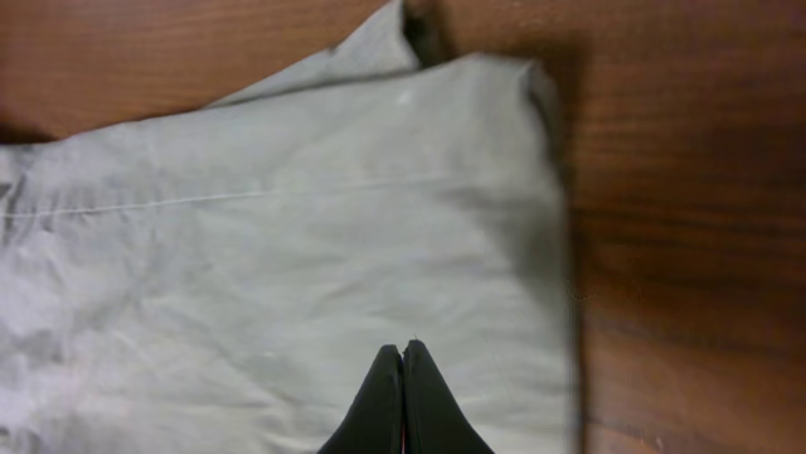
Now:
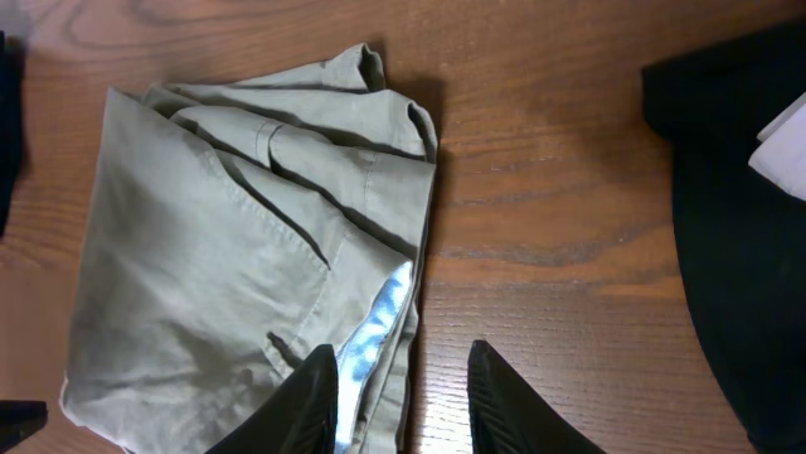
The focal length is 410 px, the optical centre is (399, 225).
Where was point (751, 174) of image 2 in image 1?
out of view
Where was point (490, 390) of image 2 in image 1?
on the gripper
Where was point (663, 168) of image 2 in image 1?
out of view
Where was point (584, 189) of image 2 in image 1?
out of view
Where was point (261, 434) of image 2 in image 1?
on the gripper
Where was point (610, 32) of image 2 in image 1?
out of view
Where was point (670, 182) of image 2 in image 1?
out of view
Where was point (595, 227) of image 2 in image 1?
out of view
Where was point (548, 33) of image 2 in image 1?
out of view
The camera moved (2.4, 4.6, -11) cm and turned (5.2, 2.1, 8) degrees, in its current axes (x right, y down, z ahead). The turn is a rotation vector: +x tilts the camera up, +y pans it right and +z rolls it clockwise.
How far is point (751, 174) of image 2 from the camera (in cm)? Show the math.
In image 1: out of view, so can't triangulate
Depth by eye: about 17.8 cm
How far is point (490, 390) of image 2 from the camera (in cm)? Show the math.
In image 1: it moves with the camera, so can't triangulate
Depth by eye: about 7.3 cm
